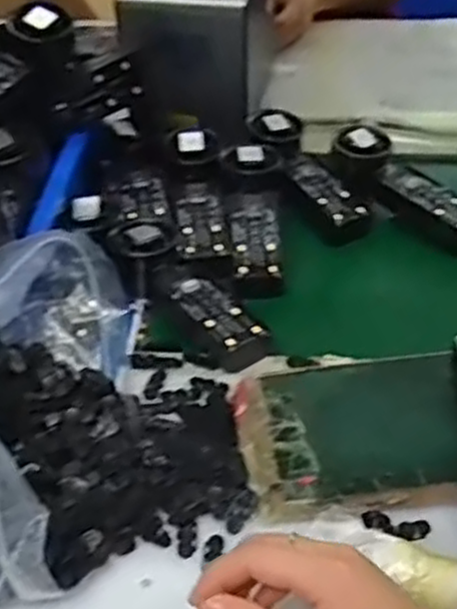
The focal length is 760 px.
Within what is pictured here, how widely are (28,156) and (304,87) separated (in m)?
0.436

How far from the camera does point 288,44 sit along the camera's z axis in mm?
1011

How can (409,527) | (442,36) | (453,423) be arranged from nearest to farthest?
(409,527), (453,423), (442,36)

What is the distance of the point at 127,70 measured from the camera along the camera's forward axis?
69.6 cm

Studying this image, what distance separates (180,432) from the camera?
515 mm

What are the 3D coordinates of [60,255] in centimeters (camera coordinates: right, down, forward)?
(-12.5, -3.4, 57.8)

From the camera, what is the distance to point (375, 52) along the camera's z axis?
101.9 cm

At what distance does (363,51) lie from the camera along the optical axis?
102.2cm

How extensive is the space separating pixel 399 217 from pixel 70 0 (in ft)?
3.912

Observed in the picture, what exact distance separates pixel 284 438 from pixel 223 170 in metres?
0.320

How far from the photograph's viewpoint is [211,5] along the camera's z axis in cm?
75.2

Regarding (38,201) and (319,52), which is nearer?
(38,201)

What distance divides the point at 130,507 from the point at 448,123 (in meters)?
0.601

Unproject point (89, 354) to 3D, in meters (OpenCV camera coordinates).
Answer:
(-0.103, 0.038, 0.562)

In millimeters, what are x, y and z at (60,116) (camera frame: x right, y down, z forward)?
(-152, -167, 715)

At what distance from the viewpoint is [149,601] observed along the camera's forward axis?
42.6 centimetres

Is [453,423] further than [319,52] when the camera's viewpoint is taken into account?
No

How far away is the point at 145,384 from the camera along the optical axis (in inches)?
22.05

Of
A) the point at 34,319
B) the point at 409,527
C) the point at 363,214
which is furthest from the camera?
the point at 363,214

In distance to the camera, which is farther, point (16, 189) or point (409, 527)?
point (16, 189)

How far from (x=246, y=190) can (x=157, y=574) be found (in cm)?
39.2

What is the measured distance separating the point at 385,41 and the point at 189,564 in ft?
2.572

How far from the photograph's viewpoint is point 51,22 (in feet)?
2.290
